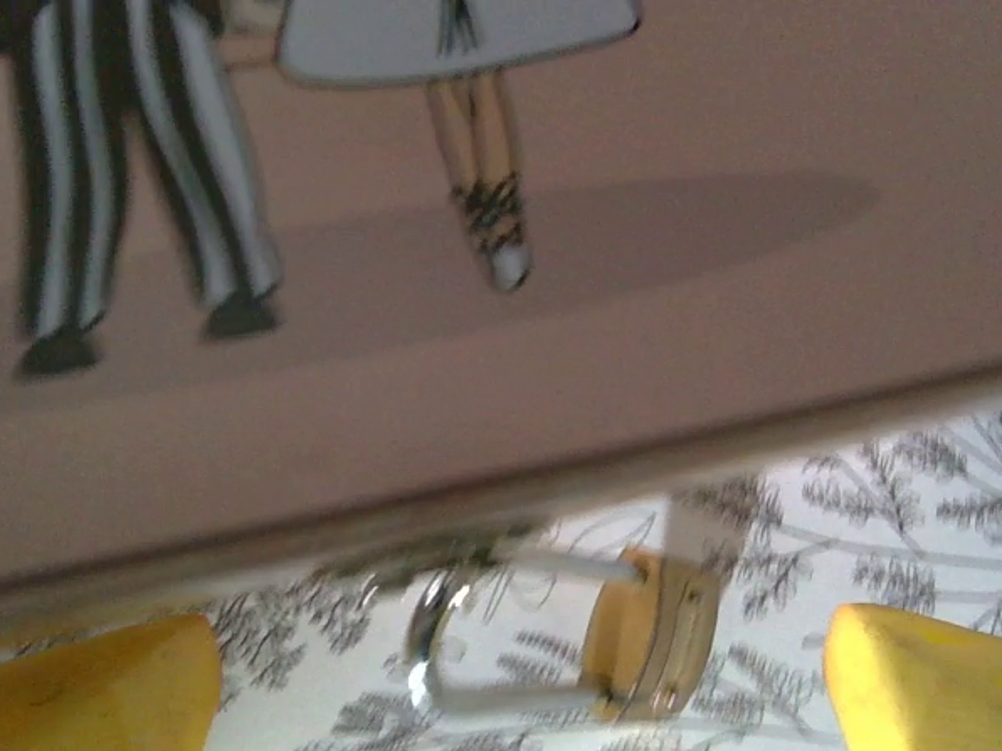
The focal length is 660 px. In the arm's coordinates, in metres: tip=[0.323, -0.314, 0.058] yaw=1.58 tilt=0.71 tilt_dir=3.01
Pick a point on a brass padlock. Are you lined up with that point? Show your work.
Brass padlock: pixel (651, 639)
Where the gripper would land, going straight down: (495, 621)
Gap right in the image ~ 0.026 m
Gap up in the image ~ -0.001 m
Image right, in the arm's axes = (cos(yaw), sin(yaw)) = (cos(1.58), sin(1.58)) = (-0.009, 1.000)
Image up, in the arm's axes = (-sin(yaw), cos(yaw)) = (-1.000, -0.009)
Move = gap right * image right + gap up * image up = 0.026 * (-0.009, 1.000) + (-0.001) * (-1.000, -0.009) = (0.001, 0.026) m
Goal = tip + move = (0.323, -0.314) + (0.001, 0.026) = (0.324, -0.288) m
Length of the move = sqrt(0.001**2 + 0.026**2) = 0.026 m
Lined up (within 0.02 m)? 0.026 >= 0.02, so no
